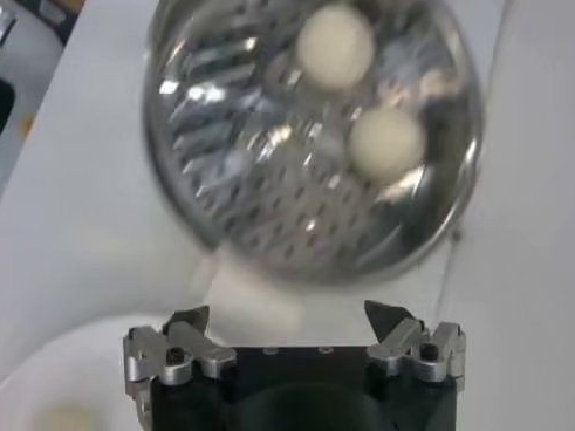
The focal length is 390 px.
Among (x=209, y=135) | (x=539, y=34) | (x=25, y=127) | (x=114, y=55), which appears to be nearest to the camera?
(x=209, y=135)

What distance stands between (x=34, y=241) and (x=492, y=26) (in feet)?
2.521

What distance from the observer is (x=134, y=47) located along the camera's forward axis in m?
0.476

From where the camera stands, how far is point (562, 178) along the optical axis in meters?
0.539

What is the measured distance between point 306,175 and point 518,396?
41.1cm

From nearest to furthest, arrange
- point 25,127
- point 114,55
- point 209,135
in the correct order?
point 209,135 → point 114,55 → point 25,127

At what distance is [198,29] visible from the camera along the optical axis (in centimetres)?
34.2

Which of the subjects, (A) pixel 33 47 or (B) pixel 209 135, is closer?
(B) pixel 209 135

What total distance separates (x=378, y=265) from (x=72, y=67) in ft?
1.370

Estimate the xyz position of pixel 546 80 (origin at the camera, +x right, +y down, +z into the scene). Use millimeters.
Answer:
(376, -196, 576)

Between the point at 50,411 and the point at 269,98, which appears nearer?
the point at 269,98

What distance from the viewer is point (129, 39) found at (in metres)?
0.475

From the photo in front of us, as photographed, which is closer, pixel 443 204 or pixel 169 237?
pixel 443 204

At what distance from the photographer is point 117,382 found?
429 mm

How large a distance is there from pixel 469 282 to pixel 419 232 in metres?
0.268

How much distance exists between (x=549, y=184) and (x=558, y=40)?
0.726 feet

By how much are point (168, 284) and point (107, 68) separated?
0.273 metres

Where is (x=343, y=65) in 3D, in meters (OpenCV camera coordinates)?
(0.049, -0.132, 0.343)

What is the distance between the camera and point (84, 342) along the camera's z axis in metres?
0.417

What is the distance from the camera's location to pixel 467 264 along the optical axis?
57.0cm

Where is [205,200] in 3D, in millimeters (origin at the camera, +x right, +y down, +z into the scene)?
(-71, -12, 330)

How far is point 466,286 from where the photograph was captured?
557 mm

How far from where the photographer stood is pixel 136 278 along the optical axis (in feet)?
1.481
